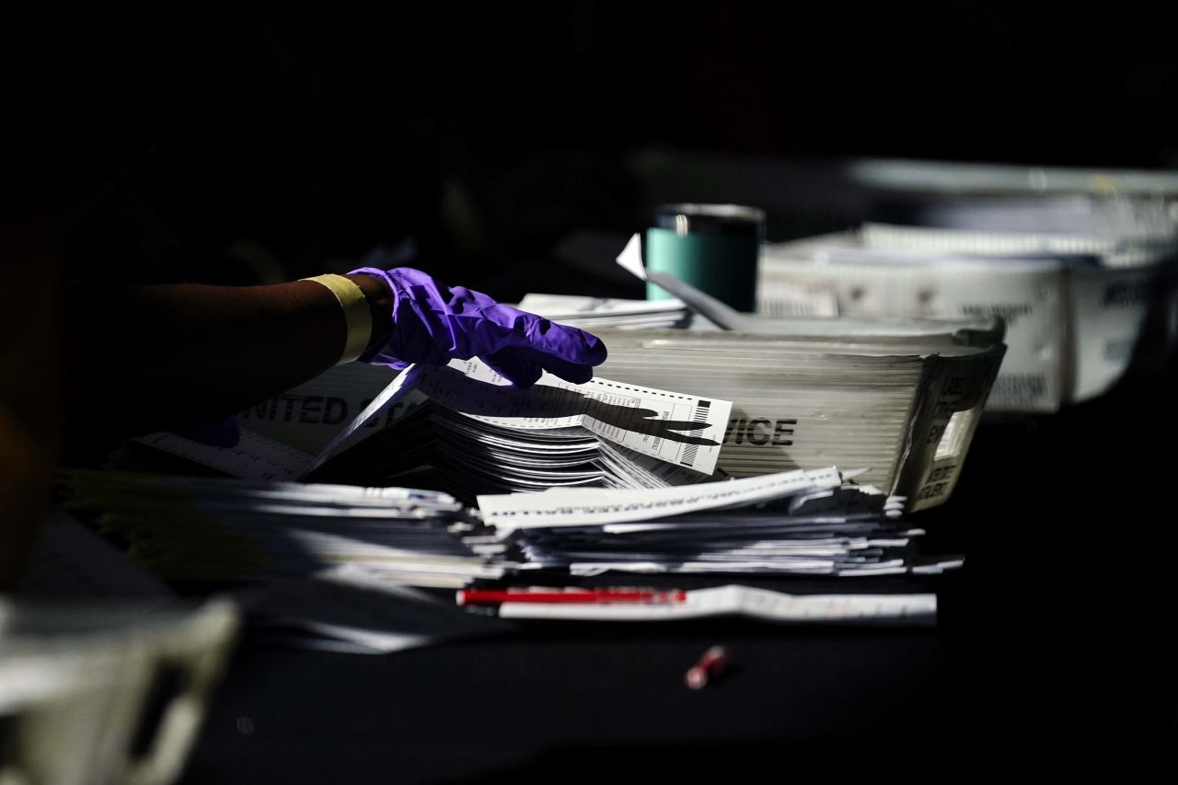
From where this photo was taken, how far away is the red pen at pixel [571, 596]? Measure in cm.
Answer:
89.4cm
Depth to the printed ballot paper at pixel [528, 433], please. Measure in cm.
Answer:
103.0cm
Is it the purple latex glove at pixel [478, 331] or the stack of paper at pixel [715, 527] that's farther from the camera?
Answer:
The purple latex glove
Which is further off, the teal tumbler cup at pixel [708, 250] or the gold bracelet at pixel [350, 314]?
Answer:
The teal tumbler cup
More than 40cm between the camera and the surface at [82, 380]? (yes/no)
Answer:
Yes
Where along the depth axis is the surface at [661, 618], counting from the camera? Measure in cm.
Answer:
88.5cm
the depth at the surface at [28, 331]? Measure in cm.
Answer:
80.8cm
